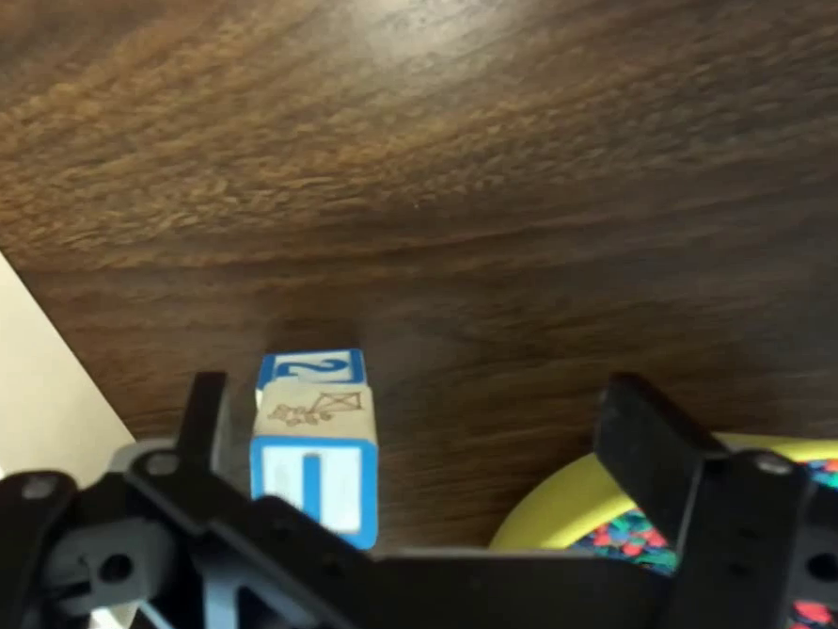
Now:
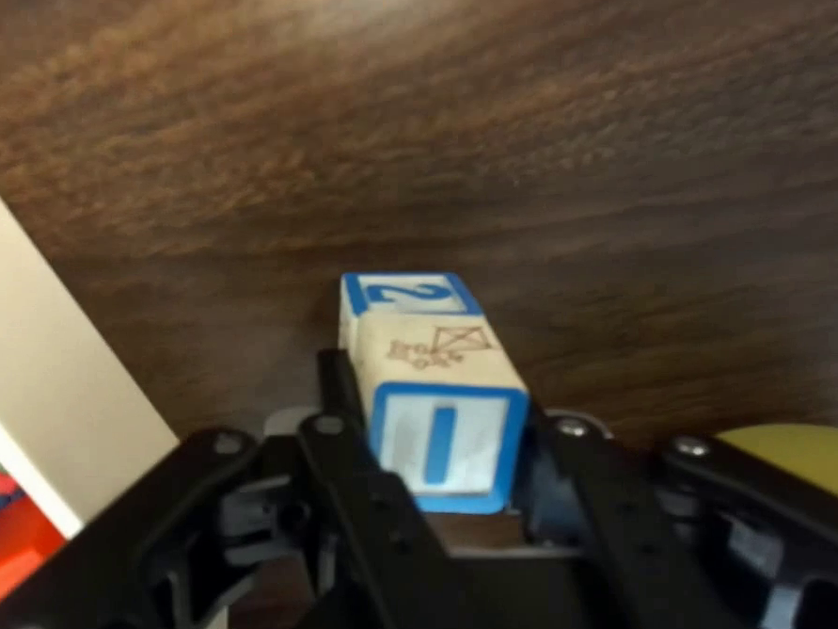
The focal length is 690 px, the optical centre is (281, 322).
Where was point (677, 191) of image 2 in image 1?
[566, 214]
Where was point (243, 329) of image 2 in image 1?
[181, 334]
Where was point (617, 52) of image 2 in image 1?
[496, 92]
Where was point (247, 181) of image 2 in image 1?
[180, 205]
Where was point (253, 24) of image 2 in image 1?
[179, 76]
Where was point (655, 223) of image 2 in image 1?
[548, 244]
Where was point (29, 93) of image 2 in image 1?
[1, 134]
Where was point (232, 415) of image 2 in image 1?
[175, 413]
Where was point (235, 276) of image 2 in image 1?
[173, 287]
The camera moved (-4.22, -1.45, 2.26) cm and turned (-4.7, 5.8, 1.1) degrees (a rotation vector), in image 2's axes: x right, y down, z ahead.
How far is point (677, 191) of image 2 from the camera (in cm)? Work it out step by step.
In image 1: (566, 214)
Lens distortion: small
Without the rotation = (566, 214) rotated by (4.7, -5.8, -1.1) degrees = (489, 155)
Shift in x = 489 − 677 = -188 px
Pixels from centre = 489 − 281 = 208 px
Depth = (focal length × move right − pixels from centre × move ahead) ÷ shift = (690 × (-4.22) − 208 × 2.26) ÷ (-188) = (-2911.8 − 470.08) ÷ (-188) = -3381.88 ÷ (-188) = 18.0 cm
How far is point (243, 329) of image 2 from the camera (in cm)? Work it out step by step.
In image 1: (181, 334)
Lens distortion: small
Without the rotation = (181, 334) rotated by (4.7, -5.8, -1.1) degrees = (108, 280)
Shift in x = 108 − 243 = -135 px
Pixels from centre = 108 − 281 = -173 px
Depth = (focal length × move right − pixels from centre × move ahead) ÷ shift = (690 × (-4.22) − (-173) × 2.26) ÷ (-135) = (-2911.8 − (-390.98)) ÷ (-135) = -2520.82 ÷ (-135) = 18.7 cm
